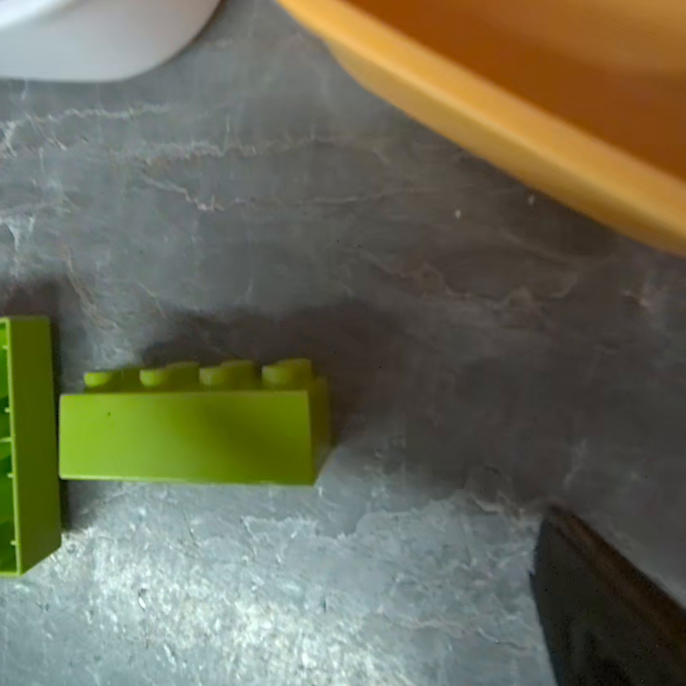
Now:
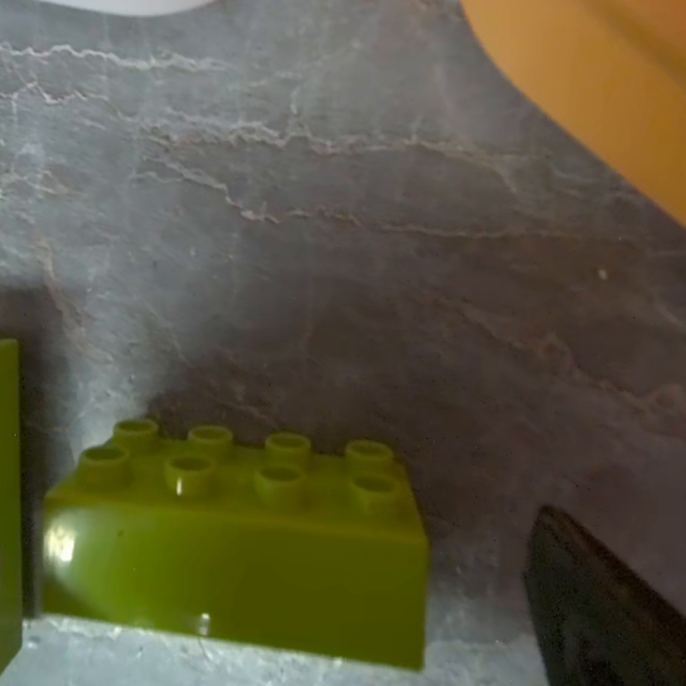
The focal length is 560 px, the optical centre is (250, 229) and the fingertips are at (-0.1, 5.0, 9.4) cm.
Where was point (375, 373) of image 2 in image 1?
[300, 309]
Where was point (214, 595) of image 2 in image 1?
[173, 448]
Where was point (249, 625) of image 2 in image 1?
[198, 467]
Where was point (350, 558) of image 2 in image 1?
[261, 411]
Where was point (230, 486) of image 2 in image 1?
[182, 376]
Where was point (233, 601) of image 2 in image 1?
[186, 452]
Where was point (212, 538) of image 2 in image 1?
[169, 409]
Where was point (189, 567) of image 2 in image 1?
[155, 431]
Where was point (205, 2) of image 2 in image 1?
[157, 63]
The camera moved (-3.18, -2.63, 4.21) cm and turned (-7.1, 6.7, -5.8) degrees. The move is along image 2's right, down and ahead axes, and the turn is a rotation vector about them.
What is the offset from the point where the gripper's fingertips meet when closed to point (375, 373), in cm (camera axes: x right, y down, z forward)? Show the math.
Same point in image 1: (300, 309)
Lens distortion: small
Without the rotation = (300, 309) rotated by (7.1, -6.7, 5.8) degrees = (229, 240)
Shift in x = 229 − 375 = -146 px
Pixels from centre = 229 − 250 = -21 px
Depth = (focal length × move right − pixels from centre × move ahead) ÷ shift = (560 × (-3.18) − (-21) × 4.21) ÷ (-146) = (-1780.8 − (-88.41)) ÷ (-146) = -1692.39 ÷ (-146) = 11.6 cm
Right of the camera ≈ 2.6 cm
Down from the camera ≈ 2.8 cm
Offset = (right, down, depth) − fingertips = (2.6, 2.8, 11.6) − (-0.1, 5.0, 9.4) = (2.7, -2.2, 2.2) cm
Would the fingertips close on that exact spot? no
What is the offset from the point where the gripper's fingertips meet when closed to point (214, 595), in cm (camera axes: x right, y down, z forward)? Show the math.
Same point in image 1: (173, 448)
Lens distortion: small
Without the rotation = (173, 448) rotated by (7.1, -6.7, 5.8) degrees = (91, 364)
Shift in y = 364 − 595 = -231 px
Pixels from centre = 364 − 229 = 135 px
Depth = (focal length × move down − pixels from centre × move ahead) ÷ shift = (560 × (-2.63) − 135 × 4.21) ÷ (-231) = (-1472.8 − 568.35) ÷ (-231) = -2041.15 ÷ (-231) = 8.8 cm
Right of the camera ≈ -0.6 cm
Down from the camera ≈ 5.4 cm
Offset = (right, down, depth) − fingertips = (-0.6, 5.4, 8.8) − (-0.1, 5.0, 9.4) = (-0.5, 0.4, -0.6) cm
Would the fingertips close on that exact spot? yes
